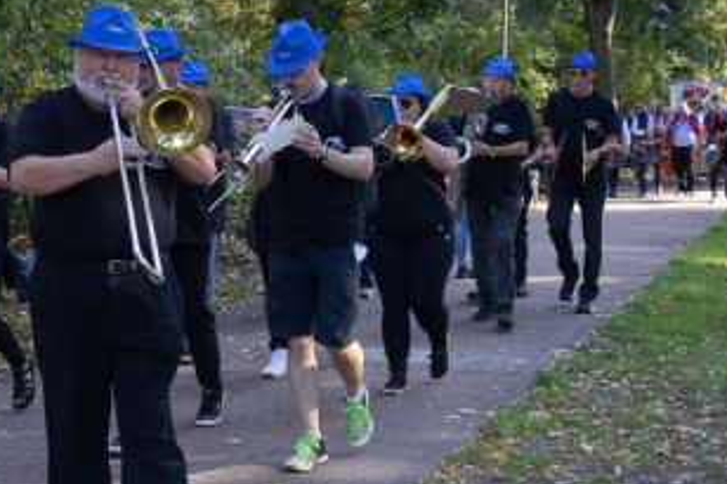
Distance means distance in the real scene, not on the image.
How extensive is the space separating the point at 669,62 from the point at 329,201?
41.0 m

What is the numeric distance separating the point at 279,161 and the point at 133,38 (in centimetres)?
203

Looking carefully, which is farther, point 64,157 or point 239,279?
point 239,279

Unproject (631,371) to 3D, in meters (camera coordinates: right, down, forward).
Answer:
(1.72, 0.84, 9.69)

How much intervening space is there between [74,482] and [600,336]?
20.4 ft

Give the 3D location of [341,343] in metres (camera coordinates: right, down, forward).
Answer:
(-0.11, 0.49, 7.17)

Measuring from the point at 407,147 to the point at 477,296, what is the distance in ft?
15.0

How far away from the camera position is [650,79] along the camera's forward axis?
141 ft

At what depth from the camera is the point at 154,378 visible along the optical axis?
5.23m

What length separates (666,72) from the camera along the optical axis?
46.1 m

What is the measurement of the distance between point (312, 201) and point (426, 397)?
7.18 feet

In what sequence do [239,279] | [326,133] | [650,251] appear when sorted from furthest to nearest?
[650,251]
[239,279]
[326,133]

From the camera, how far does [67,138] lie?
5262 millimetres

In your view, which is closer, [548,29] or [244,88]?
[244,88]

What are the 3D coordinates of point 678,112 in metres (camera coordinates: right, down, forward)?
(6.30, -2.61, 29.97)

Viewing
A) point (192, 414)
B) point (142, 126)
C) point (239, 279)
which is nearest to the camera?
point (142, 126)

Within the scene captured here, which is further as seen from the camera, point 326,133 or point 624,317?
point 624,317

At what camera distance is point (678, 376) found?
9482 mm

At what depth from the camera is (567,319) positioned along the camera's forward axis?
471 inches

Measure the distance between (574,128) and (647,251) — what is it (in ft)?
19.4

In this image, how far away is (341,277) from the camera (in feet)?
23.3

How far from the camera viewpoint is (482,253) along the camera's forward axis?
1150cm

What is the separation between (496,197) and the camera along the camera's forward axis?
11145 millimetres
